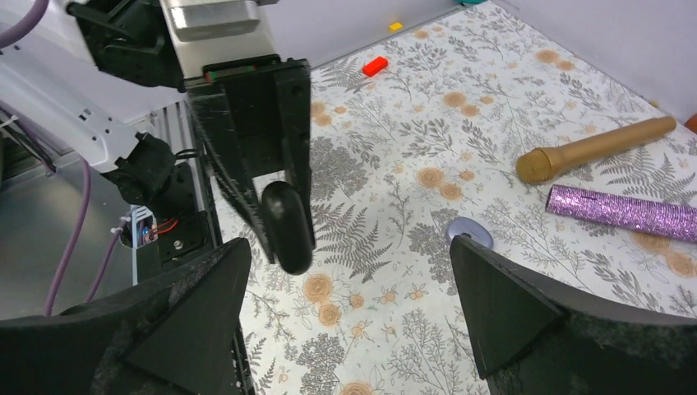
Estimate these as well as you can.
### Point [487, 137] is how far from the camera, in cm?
57.5 cm

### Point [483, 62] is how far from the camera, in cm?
68.0 cm

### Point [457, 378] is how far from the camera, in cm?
39.1 cm

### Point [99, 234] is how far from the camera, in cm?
61.0 cm

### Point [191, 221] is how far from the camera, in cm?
57.5 cm

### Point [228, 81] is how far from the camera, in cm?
21.2 cm

